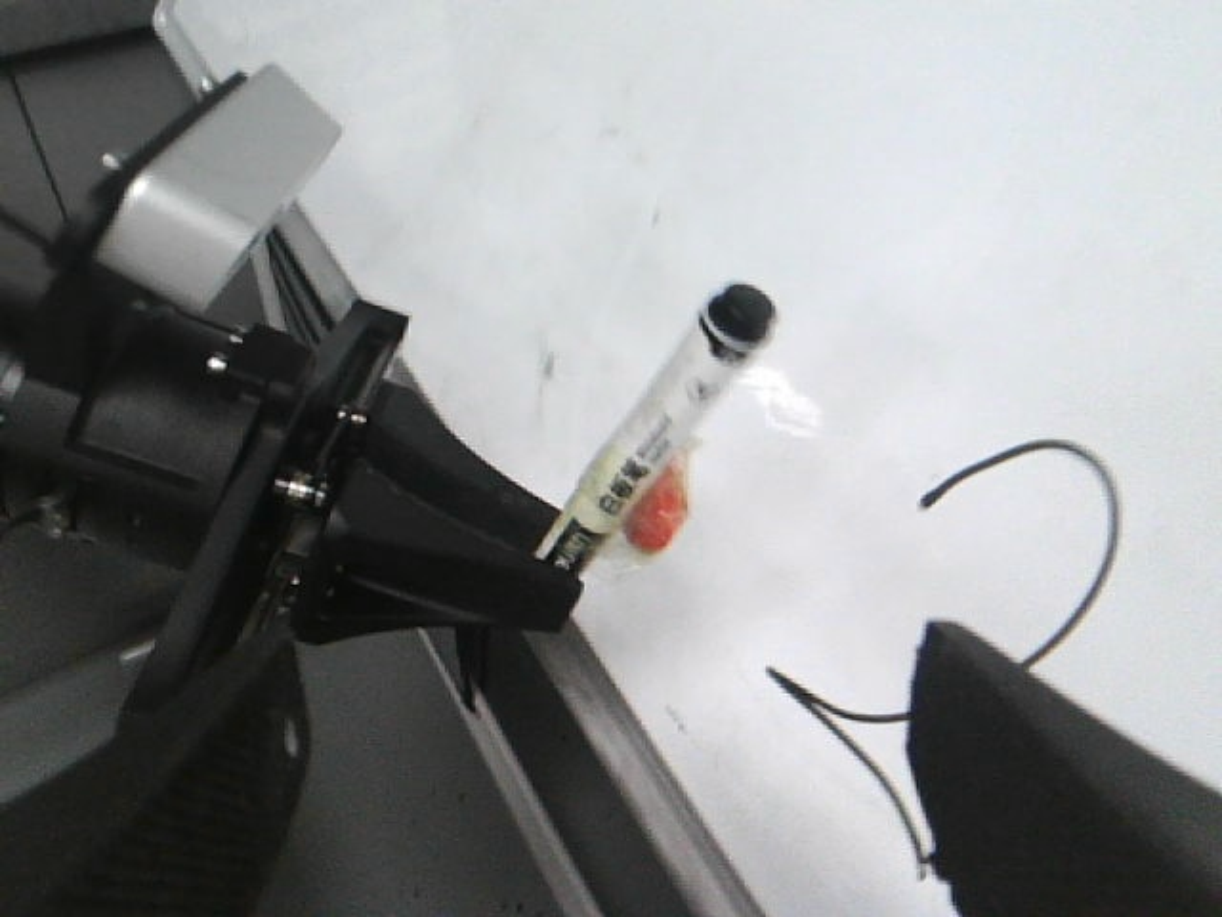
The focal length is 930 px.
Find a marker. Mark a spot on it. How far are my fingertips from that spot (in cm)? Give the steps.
Where the fingertips would meet: at (623, 692), depth ≈ 11.7 cm
Marker: at (732, 329), depth ≈ 19.5 cm
Forward = object depth - fingertip depth = 19.5 - 11.7 = 7.8 cm
Right of the fingertips ≈ 2.3 cm
Down from the fingertips ≈ -5.5 cm
Straight-line distance = sqrt(forward^2 + right^2 + down^2) = sqrt(7.8^2 + 2.3^2 + (-5.5)^2) = 9.8 cm
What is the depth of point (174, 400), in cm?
21.6
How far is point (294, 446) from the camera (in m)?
0.226
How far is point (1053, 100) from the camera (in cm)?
28.5
